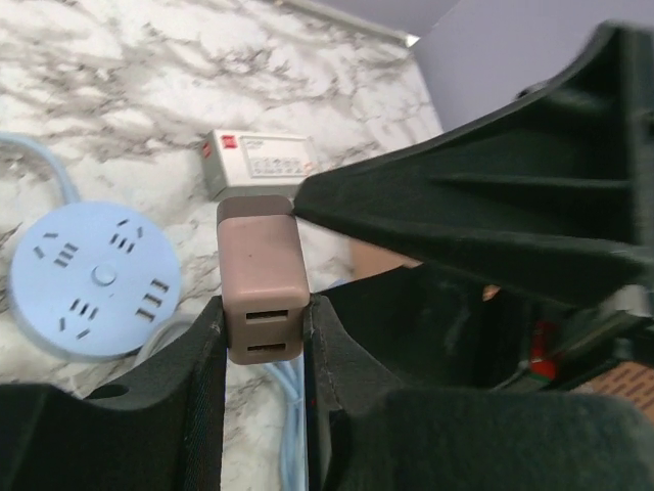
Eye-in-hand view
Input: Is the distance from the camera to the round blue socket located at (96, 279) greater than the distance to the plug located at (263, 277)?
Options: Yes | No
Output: Yes
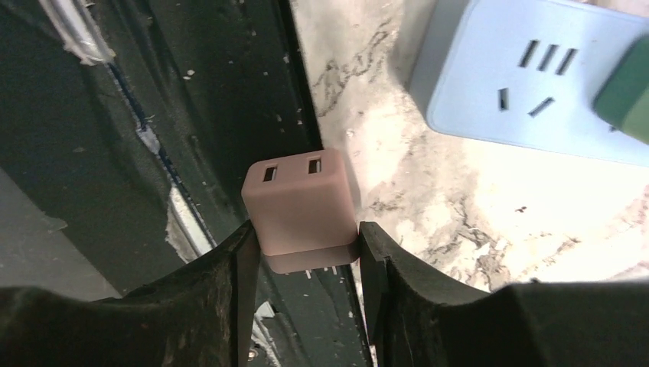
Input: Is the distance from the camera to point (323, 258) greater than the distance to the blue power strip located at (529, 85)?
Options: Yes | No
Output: Yes
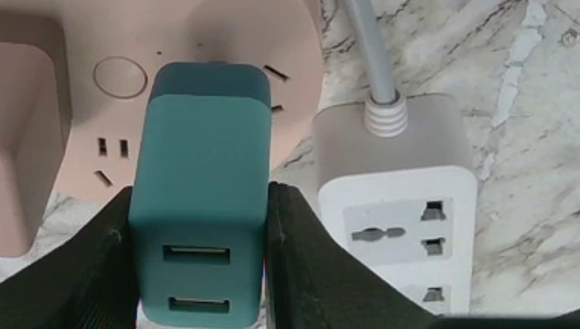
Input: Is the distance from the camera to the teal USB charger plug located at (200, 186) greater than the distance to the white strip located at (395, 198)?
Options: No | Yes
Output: No
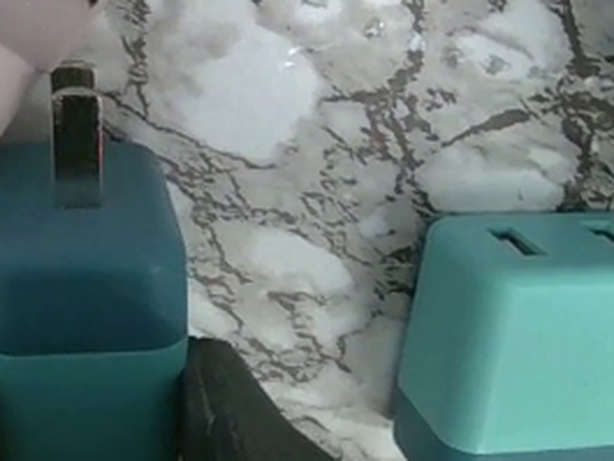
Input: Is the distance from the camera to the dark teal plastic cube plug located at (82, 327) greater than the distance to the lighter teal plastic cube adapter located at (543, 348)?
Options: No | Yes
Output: No
